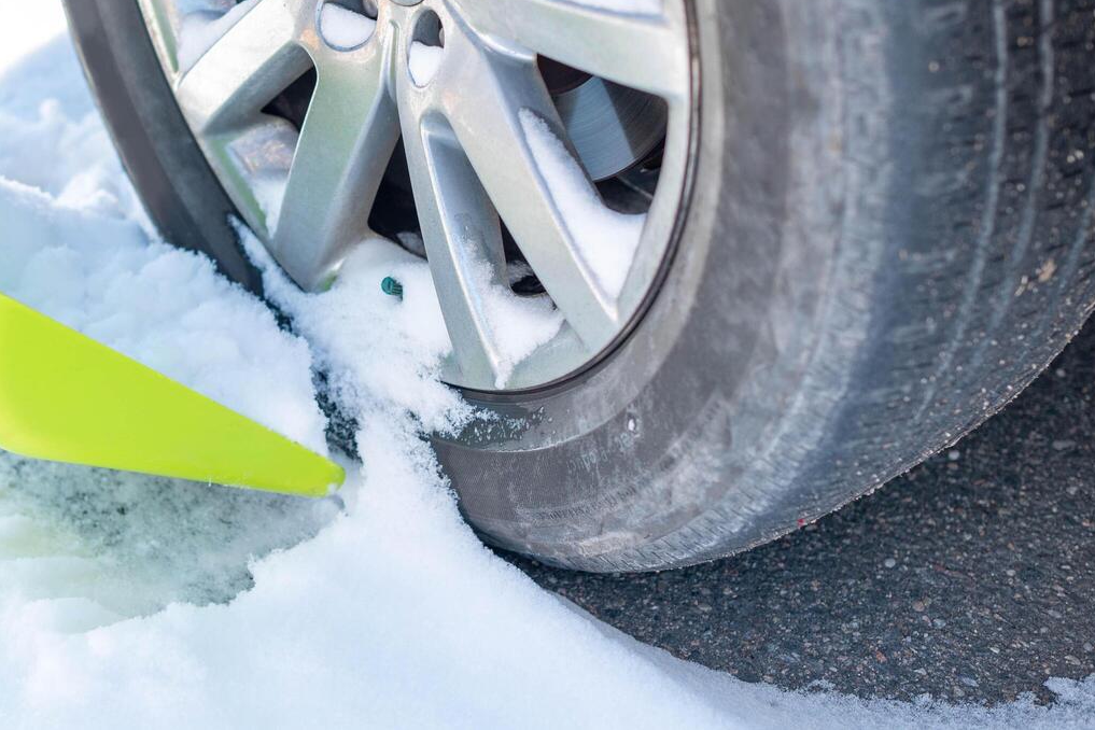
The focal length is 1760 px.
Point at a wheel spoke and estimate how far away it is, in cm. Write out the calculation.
Location: (541, 188)
Endpoints: (466, 45), (616, 332)
Size in the image = √((616 - 466)² + (332 - 45)²) = 324 px
Physical size ≈ 17.2 cm
Depth = focal length × physical size / size in the image = 1760 × 17.2 / 324 = 93.4 cm
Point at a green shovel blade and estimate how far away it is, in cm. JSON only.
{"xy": [2, 333], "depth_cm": 101.5}
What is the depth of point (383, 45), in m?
1.024
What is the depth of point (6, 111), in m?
1.498
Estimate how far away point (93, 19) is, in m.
1.217
